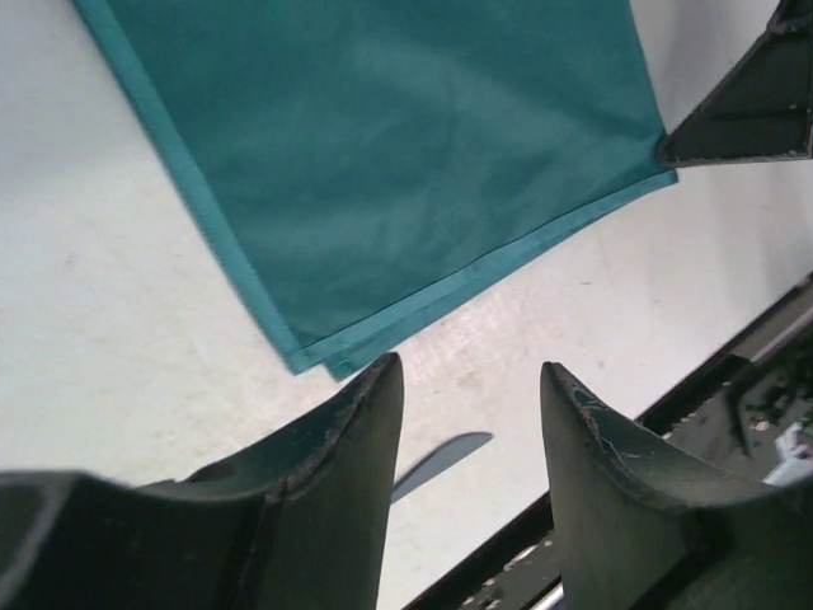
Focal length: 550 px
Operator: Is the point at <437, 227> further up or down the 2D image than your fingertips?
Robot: The point at <437, 227> is further up in the 2D image.
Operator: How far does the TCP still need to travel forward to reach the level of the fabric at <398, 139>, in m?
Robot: I'd say 0.148 metres.
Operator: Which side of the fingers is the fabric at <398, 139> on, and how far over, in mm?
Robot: Around 34 millimetres left.
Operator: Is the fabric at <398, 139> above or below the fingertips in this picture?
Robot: The fabric at <398, 139> appears above the fingertips in the picture.
